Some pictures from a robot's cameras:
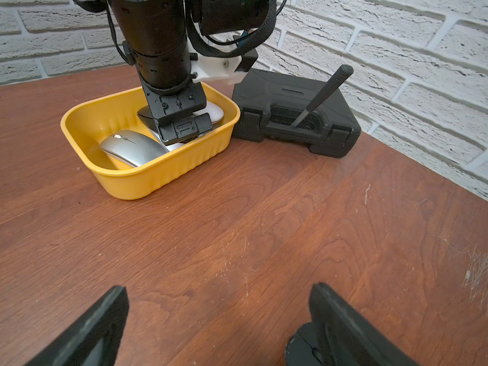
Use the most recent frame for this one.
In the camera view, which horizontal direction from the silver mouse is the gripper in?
Right.
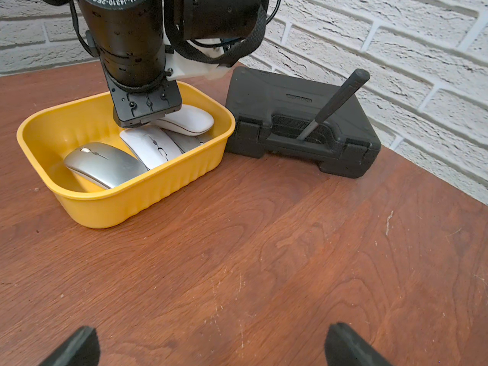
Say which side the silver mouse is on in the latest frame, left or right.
Left.
